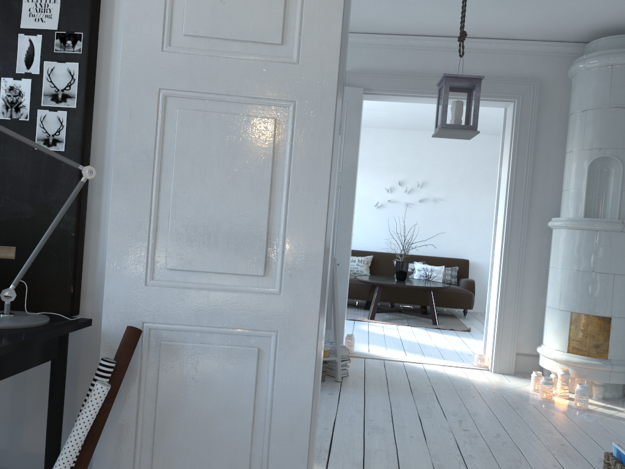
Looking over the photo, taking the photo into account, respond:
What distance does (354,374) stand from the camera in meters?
4.21

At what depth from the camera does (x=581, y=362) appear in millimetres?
4008

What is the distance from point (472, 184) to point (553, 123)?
3984 millimetres

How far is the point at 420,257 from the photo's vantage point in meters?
8.42

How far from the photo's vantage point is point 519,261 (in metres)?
4.59

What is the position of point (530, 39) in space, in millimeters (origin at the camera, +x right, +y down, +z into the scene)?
(1810, -1700, 4488)

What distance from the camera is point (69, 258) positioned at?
5.89 feet

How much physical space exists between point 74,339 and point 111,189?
1.89 feet

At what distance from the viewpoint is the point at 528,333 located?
15.3ft

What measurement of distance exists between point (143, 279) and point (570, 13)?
3.75 m

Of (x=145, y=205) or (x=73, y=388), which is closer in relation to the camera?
(x=145, y=205)

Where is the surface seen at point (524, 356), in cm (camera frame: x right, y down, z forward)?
(181, 96, 463)

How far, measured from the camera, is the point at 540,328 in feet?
15.2

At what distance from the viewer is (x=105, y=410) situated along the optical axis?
5.13 feet

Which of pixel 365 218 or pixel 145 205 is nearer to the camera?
pixel 145 205

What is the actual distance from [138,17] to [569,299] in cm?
368

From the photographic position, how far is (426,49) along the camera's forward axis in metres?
4.69

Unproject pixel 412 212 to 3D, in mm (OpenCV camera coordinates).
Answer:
(1605, -515, 8649)

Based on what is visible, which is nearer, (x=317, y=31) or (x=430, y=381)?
(x=317, y=31)

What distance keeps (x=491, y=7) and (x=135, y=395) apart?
366cm

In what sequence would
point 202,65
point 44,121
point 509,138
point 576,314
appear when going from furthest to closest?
point 509,138 → point 576,314 → point 44,121 → point 202,65

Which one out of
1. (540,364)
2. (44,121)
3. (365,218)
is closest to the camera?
(44,121)

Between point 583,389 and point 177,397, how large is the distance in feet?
10.3
